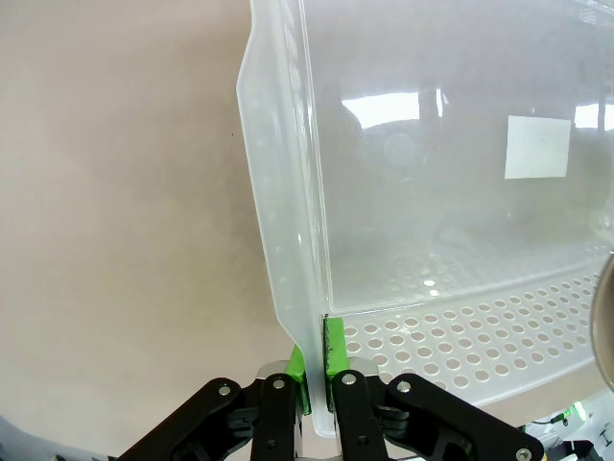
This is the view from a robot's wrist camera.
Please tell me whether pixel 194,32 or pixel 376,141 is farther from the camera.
pixel 376,141
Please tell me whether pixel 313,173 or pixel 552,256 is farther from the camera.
pixel 552,256
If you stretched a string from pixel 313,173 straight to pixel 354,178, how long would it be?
21 mm
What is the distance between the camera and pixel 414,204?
176 mm
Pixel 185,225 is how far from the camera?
176 mm
